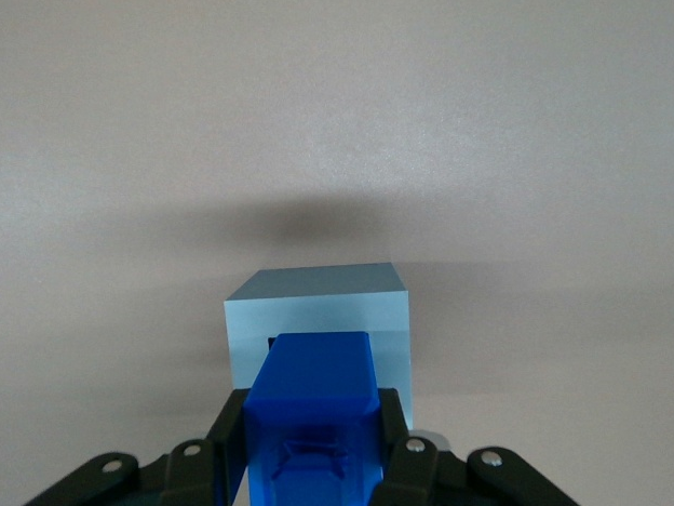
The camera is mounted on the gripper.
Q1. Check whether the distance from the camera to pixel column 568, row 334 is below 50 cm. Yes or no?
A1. yes

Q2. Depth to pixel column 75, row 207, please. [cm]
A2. 27.5 cm

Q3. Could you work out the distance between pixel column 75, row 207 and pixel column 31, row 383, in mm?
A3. 130 mm

